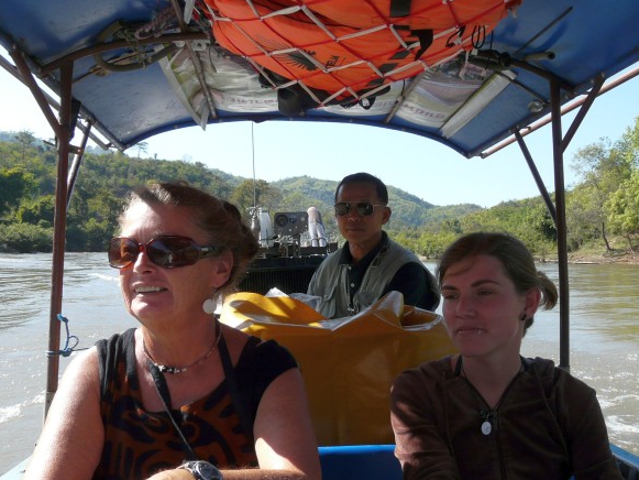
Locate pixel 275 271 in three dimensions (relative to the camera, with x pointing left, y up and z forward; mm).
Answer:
(381, -272, 5087)

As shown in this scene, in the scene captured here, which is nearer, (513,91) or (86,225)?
(513,91)

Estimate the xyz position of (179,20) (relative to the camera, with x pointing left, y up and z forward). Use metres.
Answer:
(0.55, 0.86, 2.31)

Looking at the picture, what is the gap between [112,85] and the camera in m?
3.07

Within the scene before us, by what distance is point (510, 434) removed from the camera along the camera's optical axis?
4.68ft

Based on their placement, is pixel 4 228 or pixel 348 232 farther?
pixel 4 228

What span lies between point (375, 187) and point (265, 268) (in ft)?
7.50

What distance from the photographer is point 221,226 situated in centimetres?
156

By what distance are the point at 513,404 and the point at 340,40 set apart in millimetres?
1081

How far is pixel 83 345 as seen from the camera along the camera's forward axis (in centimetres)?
998

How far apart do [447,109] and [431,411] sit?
7.69 feet

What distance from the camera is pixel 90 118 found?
3.33m

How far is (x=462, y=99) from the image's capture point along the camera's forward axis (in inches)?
128

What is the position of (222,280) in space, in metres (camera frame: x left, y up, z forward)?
(0.26, -0.11, 1.60)

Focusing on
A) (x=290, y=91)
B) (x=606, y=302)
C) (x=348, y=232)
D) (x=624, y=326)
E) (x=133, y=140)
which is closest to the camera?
(x=290, y=91)

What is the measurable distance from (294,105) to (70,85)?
1.06 m

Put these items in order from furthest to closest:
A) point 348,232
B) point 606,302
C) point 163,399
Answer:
point 606,302 → point 348,232 → point 163,399

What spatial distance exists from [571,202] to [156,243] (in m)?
58.3

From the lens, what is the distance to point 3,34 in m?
2.38

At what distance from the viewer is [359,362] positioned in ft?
5.62

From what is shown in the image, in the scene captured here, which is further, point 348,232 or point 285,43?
point 348,232

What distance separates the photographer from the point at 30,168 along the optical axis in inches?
2834

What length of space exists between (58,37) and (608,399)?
663 centimetres
